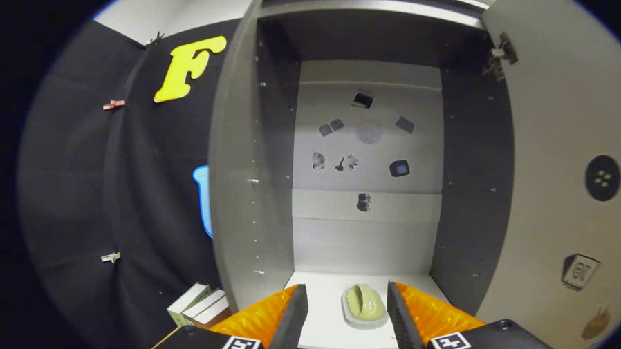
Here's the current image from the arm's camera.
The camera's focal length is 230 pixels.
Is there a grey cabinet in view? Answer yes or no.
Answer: yes
